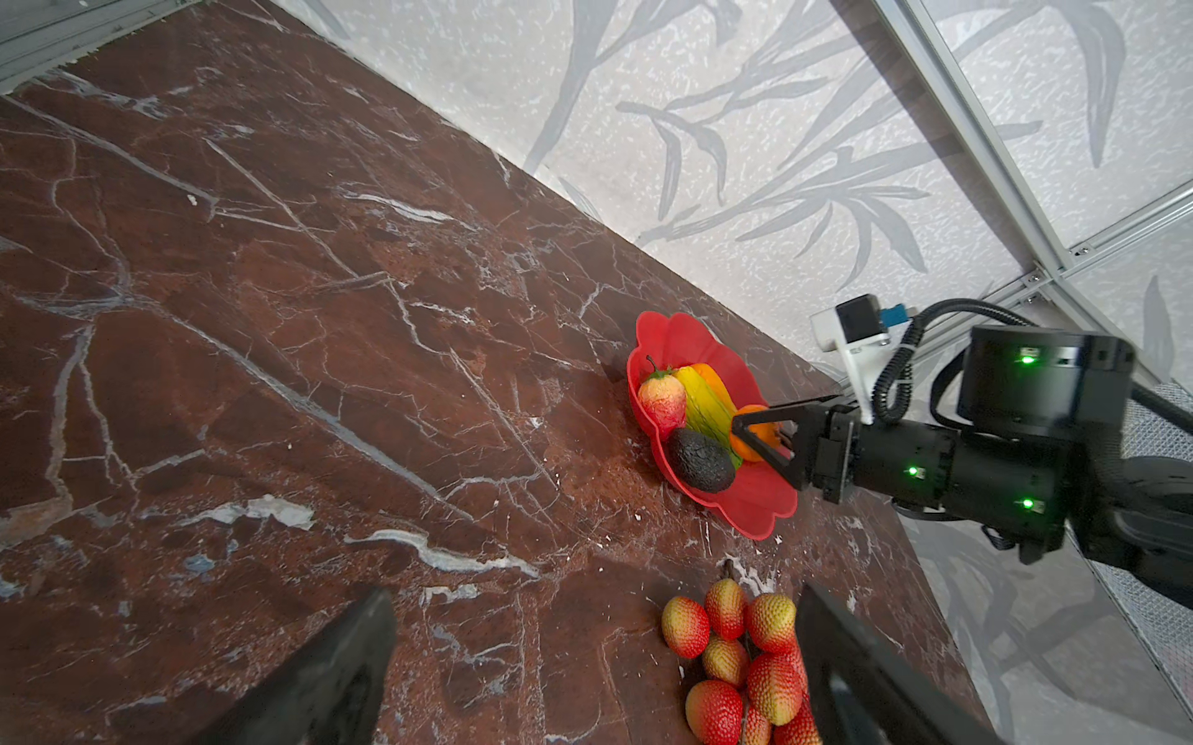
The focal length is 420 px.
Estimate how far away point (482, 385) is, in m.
0.352
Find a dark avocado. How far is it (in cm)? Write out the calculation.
Location: (698, 456)
Edge pixels: (689, 485), (711, 437)
Size in the image = sqrt((711 - 689)^2 + (485 - 437)^2) = 53 px
True size: about 5.0 cm
Distance = focal length * true size / size in the image = 420 * 5.0 / 53 = 39.6 cm
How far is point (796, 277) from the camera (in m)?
0.752
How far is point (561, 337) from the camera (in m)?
0.442
